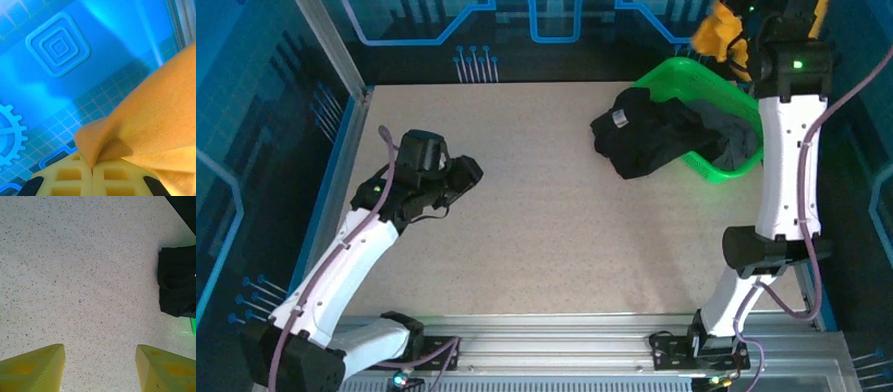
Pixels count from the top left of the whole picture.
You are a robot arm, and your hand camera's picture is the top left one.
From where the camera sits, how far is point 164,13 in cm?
38.3

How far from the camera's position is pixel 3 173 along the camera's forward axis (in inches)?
18.56

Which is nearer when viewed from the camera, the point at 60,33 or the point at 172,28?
the point at 60,33

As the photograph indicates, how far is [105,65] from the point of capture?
0.41m

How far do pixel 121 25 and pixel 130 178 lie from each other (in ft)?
1.20

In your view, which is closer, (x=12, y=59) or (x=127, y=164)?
(x=127, y=164)

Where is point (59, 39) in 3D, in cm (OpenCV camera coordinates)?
(-8.4, -12.9, 34.8)

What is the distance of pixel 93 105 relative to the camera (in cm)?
45.1

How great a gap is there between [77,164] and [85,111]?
0.38 metres

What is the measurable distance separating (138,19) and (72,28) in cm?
15.4

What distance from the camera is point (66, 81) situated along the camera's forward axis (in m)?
0.40

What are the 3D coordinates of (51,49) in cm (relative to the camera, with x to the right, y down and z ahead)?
(-10.5, -10.9, 35.3)

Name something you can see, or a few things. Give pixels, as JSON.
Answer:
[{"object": "orange-yellow t-shirt", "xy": [171, 106]}]

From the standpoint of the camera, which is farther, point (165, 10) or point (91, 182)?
point (165, 10)

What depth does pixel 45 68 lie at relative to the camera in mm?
369

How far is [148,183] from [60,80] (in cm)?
35.9

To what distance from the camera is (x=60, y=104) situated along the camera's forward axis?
1.383 feet

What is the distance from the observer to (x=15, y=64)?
34.6 cm
